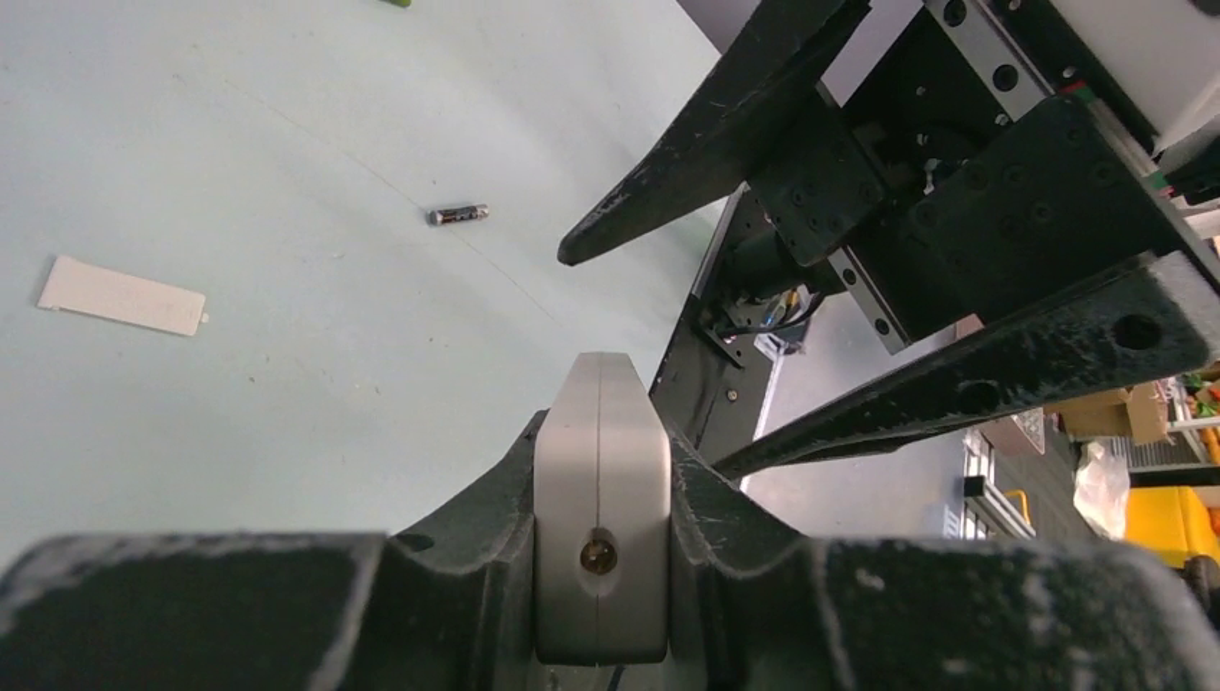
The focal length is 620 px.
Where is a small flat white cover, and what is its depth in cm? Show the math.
Pixel: (121, 297)
Edge pixels: (117, 322), (127, 274)
Span in pixels = √((127 - 117)² + (322 - 274)²) = 49 px
True span ≈ 2.5 cm
Depth = focal length × true span / span in pixels = 620 × 2.5 / 49 = 31.6 cm
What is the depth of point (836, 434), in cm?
15.9
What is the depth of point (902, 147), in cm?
17.8
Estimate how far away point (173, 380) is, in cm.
31.1
